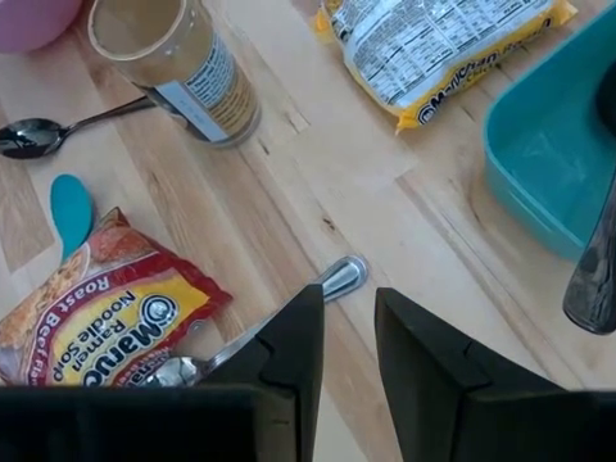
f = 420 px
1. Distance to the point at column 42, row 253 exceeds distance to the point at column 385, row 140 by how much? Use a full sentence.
Along the optical axis, the point at column 42, row 253 lies beyond the point at column 385, row 140 by 4.8 cm.
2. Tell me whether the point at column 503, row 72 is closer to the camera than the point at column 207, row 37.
no
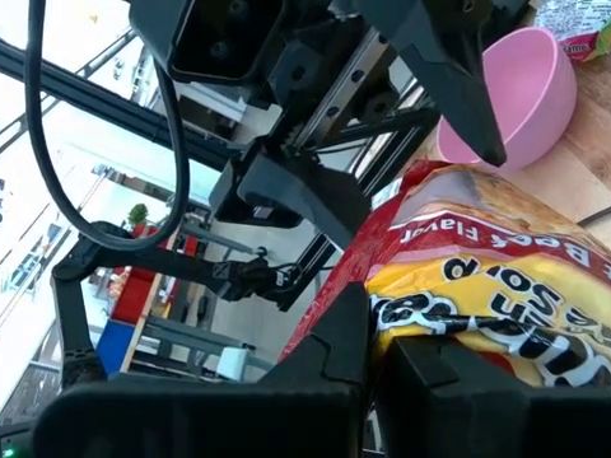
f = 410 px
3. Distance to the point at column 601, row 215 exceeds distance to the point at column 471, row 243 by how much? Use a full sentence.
Along the optical axis, the point at column 601, row 215 lies beyond the point at column 471, row 243 by 23.3 cm.
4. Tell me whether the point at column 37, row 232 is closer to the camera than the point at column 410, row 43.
no
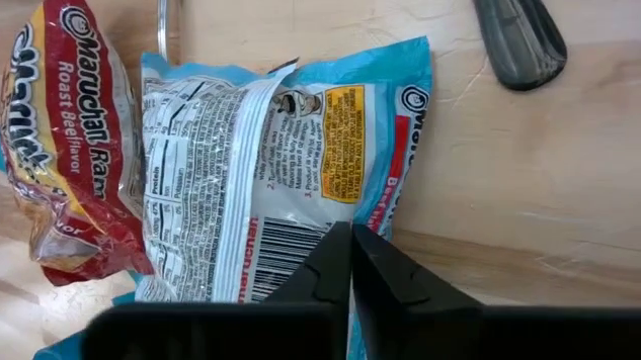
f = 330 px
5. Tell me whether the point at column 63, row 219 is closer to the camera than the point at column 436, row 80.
no
